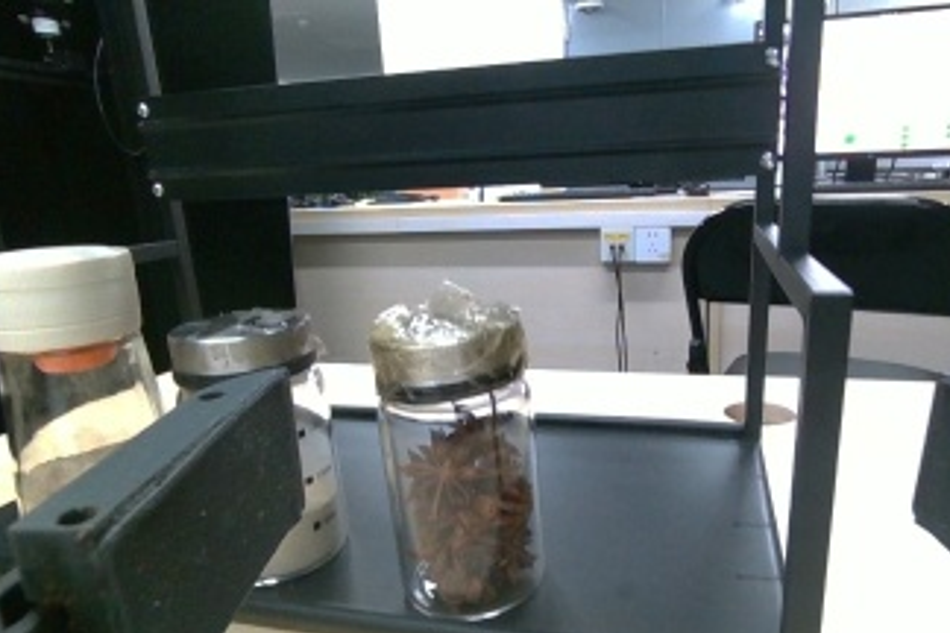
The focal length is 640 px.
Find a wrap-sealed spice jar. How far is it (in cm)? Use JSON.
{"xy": [447, 344], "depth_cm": 21.6}
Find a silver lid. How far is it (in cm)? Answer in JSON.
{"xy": [247, 341], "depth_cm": 25.5}
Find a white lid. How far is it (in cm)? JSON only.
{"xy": [54, 294], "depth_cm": 26.8}
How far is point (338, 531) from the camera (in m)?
0.296
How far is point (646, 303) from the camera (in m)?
1.799
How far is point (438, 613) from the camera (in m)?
0.243
